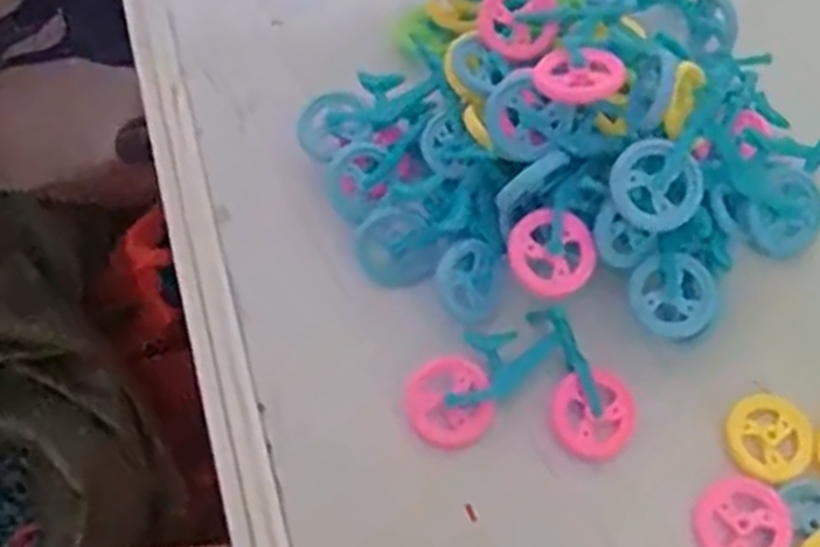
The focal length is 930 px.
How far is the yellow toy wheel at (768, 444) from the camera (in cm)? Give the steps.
Edge pixels: (768, 394), (769, 484)
Physical size ≈ 3.1 cm
Apparent size = √((769 − 768)² + (484 − 394)²) = 90 px
Distance = focal length × physical size / apparent size = 930 × 3.1 / 90 = 32.0 cm
